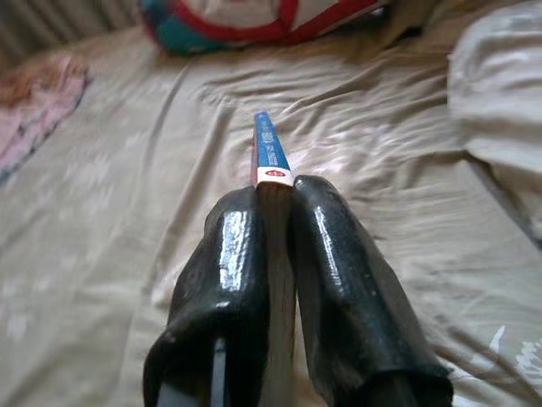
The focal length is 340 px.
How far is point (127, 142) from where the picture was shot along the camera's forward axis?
705mm

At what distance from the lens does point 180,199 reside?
0.518m

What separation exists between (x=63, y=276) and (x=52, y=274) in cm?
2.4

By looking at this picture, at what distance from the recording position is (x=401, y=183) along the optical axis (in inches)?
16.95

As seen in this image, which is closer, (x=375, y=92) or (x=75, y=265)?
(x=75, y=265)

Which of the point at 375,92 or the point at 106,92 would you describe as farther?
the point at 106,92

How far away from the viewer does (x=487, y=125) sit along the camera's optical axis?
38.3 centimetres

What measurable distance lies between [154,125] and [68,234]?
294mm

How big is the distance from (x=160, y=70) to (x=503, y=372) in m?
0.979

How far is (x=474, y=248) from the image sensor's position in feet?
1.089

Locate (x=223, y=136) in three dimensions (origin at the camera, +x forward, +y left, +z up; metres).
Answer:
(0.620, 0.085, 0.116)

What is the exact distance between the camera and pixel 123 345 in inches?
14.02

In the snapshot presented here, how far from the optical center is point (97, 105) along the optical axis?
35.30 inches

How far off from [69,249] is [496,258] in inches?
21.42

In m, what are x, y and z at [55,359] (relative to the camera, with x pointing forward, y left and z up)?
(0.368, 0.232, -0.172)

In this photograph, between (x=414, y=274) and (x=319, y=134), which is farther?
(x=319, y=134)

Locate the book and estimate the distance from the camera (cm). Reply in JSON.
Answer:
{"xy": [268, 157], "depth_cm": 11.4}

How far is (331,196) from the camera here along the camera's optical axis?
81 millimetres
